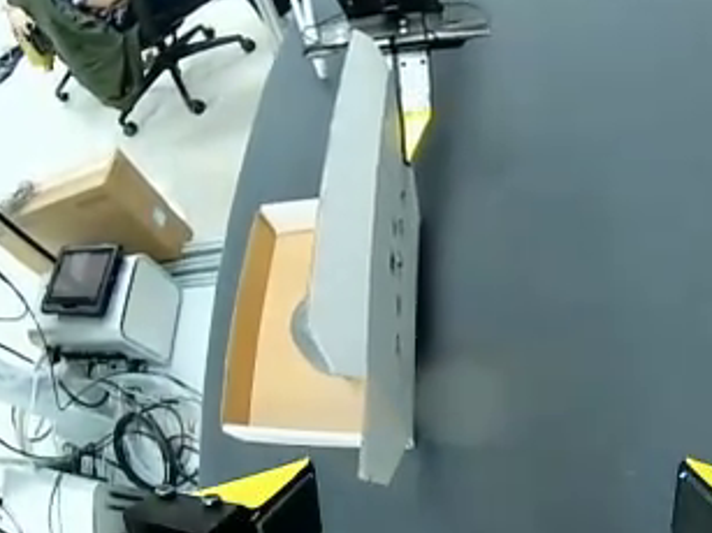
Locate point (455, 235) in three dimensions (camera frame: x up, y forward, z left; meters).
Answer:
(0.027, 0.411, -0.085)

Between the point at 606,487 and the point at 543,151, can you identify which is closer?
the point at 606,487

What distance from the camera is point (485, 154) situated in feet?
1.46

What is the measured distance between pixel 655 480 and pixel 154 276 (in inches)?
47.57

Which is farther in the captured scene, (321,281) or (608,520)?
(608,520)

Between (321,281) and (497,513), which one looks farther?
(497,513)

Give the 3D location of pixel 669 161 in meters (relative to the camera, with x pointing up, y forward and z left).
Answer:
(0.108, 0.389, -0.290)

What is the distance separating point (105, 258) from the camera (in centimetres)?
114.2

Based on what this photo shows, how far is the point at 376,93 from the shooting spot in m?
0.25

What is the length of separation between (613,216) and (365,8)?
0.27 m

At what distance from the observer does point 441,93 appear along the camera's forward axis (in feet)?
1.64

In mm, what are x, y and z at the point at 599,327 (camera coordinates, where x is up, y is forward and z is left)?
(-46, 337, -184)

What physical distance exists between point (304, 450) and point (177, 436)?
90.1cm

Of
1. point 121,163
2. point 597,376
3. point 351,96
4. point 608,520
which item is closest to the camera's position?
point 351,96

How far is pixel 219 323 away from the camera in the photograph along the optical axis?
44.0 centimetres

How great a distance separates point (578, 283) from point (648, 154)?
6.47 inches

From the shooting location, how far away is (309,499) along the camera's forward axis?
99mm

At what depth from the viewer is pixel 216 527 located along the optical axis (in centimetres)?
6.7

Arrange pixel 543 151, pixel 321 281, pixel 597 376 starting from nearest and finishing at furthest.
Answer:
1. pixel 321 281
2. pixel 597 376
3. pixel 543 151

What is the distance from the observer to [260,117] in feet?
1.85

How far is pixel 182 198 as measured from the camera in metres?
1.67

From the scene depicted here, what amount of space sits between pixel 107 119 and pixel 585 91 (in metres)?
2.38

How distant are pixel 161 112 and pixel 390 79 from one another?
2.03 m
